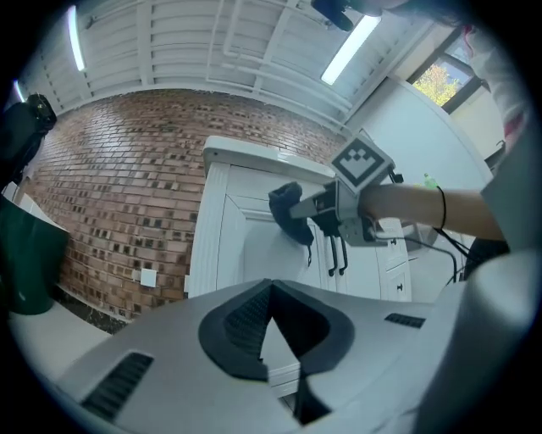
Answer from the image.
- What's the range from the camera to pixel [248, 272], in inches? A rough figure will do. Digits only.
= 10
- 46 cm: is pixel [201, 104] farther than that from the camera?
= Yes.
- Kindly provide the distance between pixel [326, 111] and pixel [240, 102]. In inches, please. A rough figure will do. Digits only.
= 61
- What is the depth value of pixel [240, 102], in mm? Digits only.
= 1375
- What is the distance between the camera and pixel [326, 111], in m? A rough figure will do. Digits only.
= 1.86
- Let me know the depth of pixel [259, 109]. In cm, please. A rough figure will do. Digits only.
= 143
